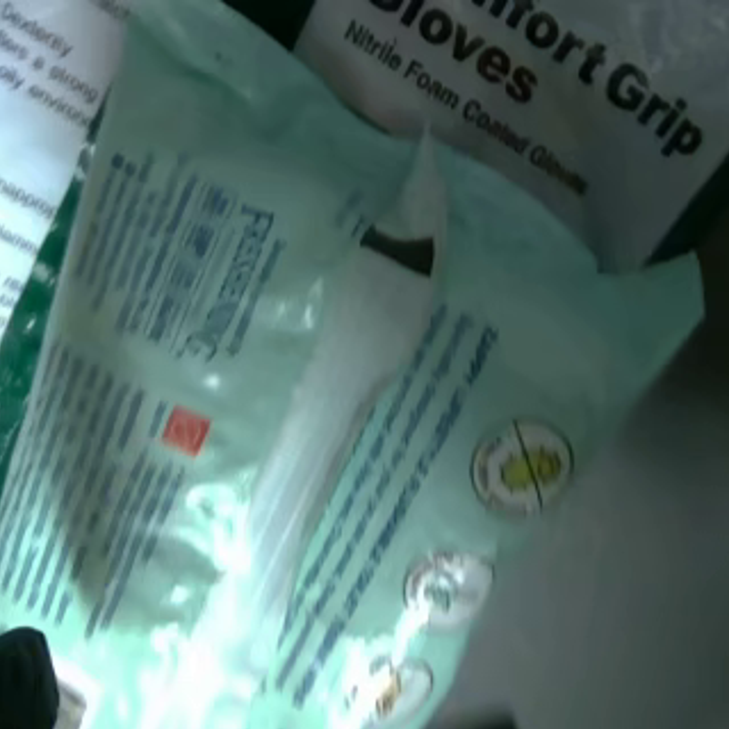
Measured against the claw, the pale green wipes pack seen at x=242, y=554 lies left.
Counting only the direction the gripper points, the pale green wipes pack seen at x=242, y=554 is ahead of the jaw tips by 8 millimeters.
